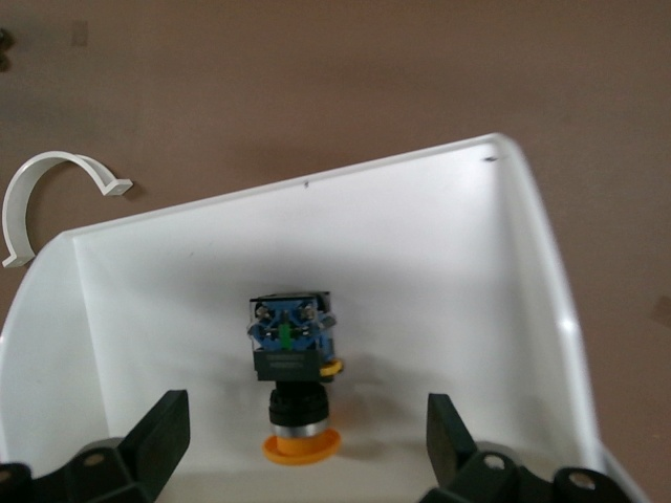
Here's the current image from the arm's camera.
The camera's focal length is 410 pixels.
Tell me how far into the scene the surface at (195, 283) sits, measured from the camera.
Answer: 22.1 cm
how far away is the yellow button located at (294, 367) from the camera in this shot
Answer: 19.4 cm
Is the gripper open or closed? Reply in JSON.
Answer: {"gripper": "open"}
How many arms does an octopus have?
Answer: Eight arms
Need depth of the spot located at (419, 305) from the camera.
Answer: 19.9 cm
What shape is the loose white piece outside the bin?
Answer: It is curved like a letter C.
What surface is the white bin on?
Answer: A plain brown surface
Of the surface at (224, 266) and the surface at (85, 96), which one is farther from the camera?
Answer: the surface at (85, 96)
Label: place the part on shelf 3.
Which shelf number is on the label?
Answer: The label says shelf 3.
